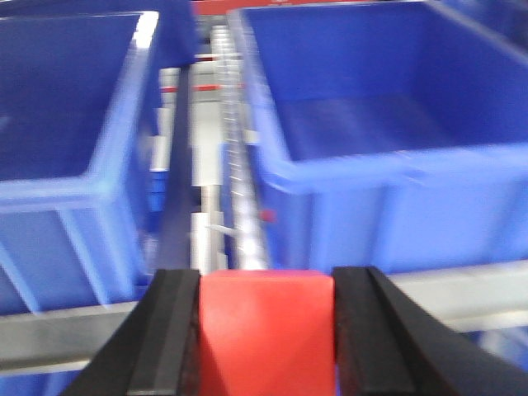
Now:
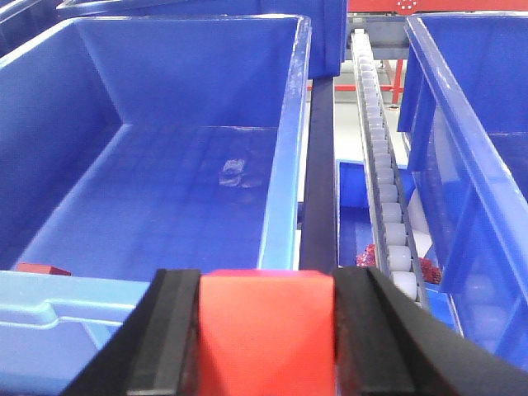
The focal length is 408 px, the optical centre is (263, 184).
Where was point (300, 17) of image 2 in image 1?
[148, 13]
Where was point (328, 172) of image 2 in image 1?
[186, 137]
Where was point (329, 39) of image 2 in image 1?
[183, 32]
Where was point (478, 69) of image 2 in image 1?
[293, 50]
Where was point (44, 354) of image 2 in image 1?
out of view
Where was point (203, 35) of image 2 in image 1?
[65, 31]
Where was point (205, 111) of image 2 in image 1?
[77, 98]
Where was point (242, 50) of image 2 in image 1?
[102, 43]
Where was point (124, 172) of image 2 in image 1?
[4, 155]
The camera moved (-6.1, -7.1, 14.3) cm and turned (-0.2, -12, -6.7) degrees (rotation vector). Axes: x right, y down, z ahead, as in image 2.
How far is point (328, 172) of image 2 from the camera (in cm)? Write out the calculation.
In image 1: (186, 137)
Lens distortion: small
Corrected for the turn = (186, 137) rotated by (0.2, 12, 6.7) degrees = (278, 133)
Shift in x = 278 - 328 = -50 px
Pixels from centre = 278 - 263 = 15 px
Depth = (focal length * move right - pixels from centre * move ahead) / shift = (408 * (-6.1) - 15 * 14.3) / (-50) = (-2488.8 - 214.5) / (-50) = -2703.3 / (-50) = 54.1 cm
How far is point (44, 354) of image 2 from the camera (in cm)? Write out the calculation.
In image 1: out of view, so can't triangulate
Depth by eye ~ 25.1 cm
